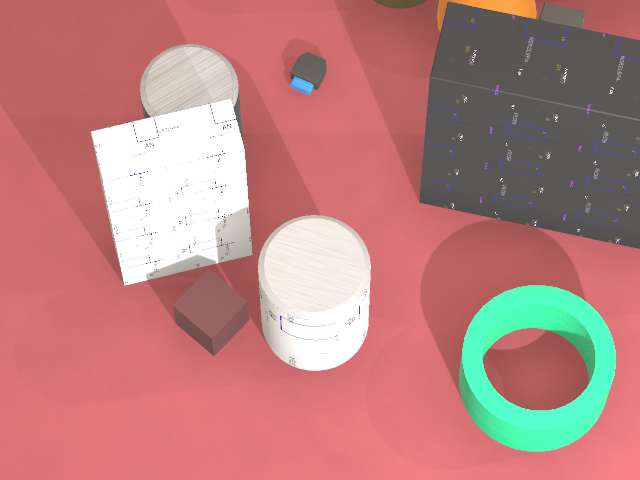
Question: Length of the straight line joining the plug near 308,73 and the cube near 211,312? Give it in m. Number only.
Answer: 0.20

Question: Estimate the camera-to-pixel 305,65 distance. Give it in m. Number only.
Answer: 1.84

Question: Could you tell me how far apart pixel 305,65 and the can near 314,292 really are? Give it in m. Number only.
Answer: 0.23

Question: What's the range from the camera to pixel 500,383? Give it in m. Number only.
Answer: 1.76

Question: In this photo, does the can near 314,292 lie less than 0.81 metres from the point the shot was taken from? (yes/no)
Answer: no

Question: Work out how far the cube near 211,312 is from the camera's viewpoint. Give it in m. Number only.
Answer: 1.74

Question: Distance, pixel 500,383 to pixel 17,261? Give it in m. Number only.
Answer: 0.35

